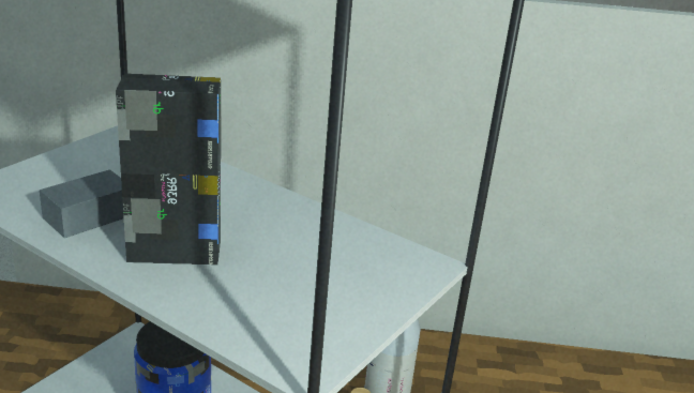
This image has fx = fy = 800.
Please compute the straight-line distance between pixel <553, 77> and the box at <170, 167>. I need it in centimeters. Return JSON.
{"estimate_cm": 76.9}
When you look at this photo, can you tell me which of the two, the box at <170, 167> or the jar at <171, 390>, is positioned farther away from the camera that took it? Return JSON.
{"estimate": "jar"}
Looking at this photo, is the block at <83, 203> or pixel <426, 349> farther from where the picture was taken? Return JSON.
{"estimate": "pixel <426, 349>"}
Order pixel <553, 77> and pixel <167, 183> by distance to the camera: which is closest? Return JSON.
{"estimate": "pixel <167, 183>"}
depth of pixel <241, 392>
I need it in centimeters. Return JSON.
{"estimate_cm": 105.4}
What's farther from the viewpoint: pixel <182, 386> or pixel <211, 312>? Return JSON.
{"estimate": "pixel <182, 386>"}
